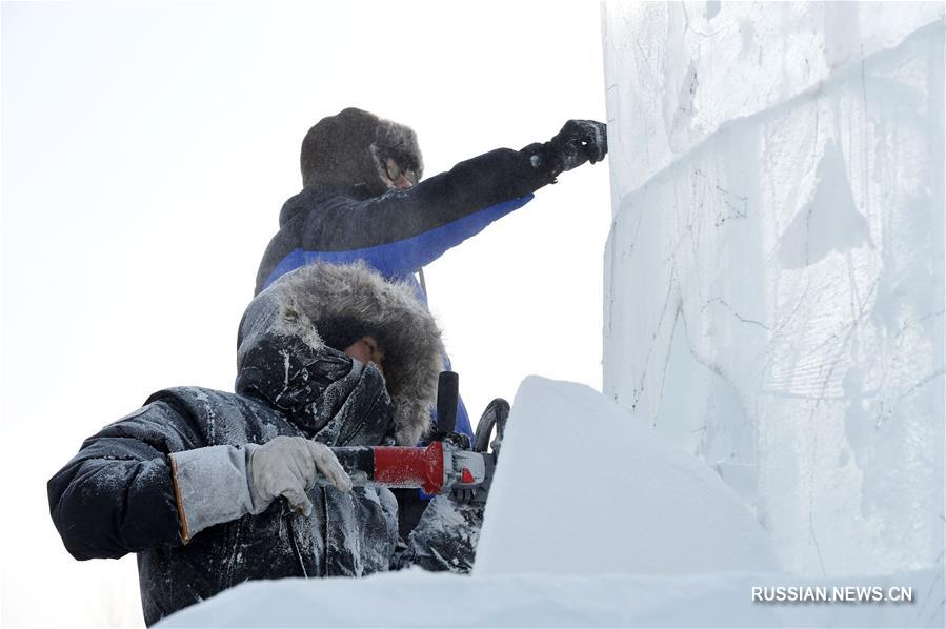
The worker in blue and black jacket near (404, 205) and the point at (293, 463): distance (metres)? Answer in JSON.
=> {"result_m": 0.96}
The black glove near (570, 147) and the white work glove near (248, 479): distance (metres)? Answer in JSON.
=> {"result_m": 1.05}
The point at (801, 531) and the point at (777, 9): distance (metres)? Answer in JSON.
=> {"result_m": 0.63}
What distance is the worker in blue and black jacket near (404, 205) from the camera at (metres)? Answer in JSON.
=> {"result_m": 3.62}
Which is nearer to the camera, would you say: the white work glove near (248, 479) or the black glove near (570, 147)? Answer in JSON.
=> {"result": "white work glove"}
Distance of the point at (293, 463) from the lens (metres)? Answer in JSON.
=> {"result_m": 2.79}
